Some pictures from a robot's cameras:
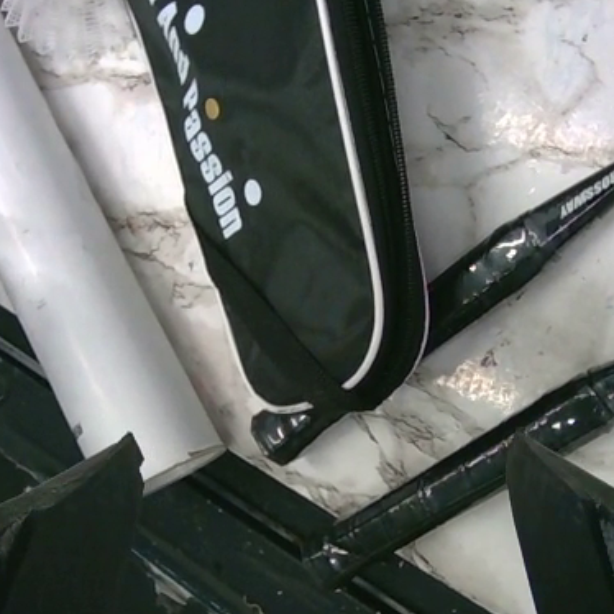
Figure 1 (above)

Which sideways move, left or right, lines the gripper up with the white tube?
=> left
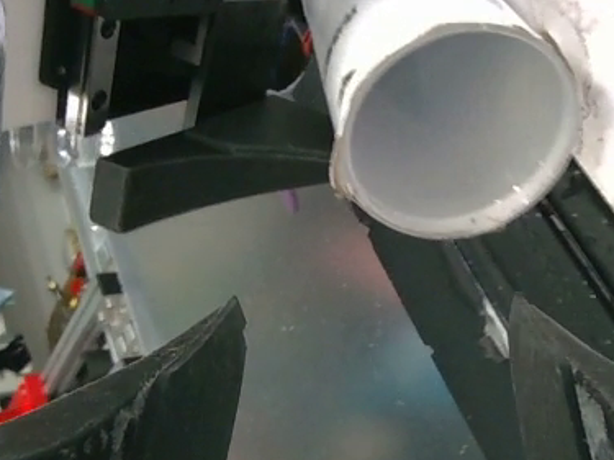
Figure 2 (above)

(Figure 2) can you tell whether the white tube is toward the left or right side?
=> right
